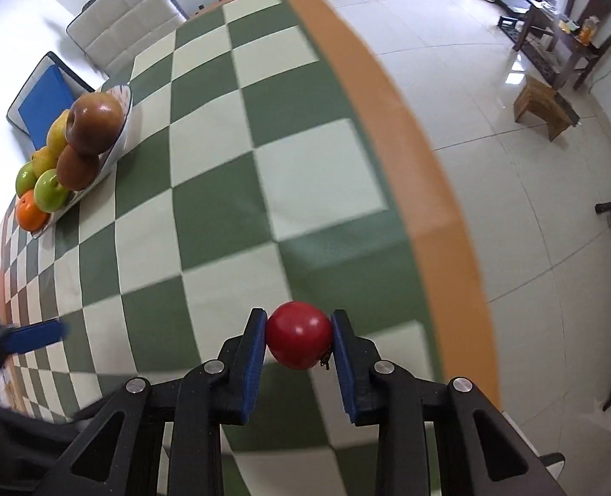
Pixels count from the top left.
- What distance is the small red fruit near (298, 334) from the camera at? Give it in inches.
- approx. 4.1 inches
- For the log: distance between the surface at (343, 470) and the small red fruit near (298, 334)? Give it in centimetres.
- approx. 13.0 centimetres
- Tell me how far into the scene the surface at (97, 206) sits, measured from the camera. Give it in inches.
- approx. 8.7 inches
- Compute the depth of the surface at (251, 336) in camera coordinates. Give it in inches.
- approx. 3.6 inches
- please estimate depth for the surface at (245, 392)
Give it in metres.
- approx. 0.068 metres
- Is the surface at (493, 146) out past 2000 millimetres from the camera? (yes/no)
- no
